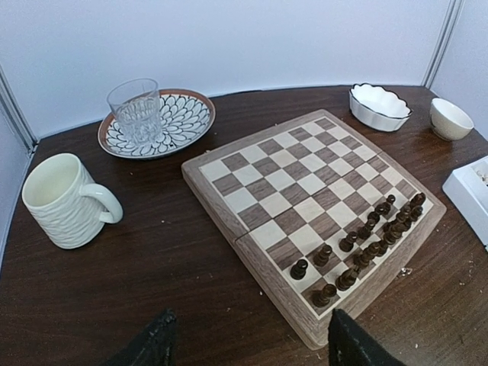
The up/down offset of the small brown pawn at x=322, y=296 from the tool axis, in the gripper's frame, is 9.3 cm down.
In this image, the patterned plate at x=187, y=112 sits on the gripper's left.
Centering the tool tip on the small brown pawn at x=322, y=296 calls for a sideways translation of 6.5 cm right.
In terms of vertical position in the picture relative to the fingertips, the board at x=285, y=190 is further up.
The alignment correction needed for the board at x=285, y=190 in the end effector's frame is 4.0 cm right and 4.6 cm down.
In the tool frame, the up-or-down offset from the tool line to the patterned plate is 3.2 cm up.
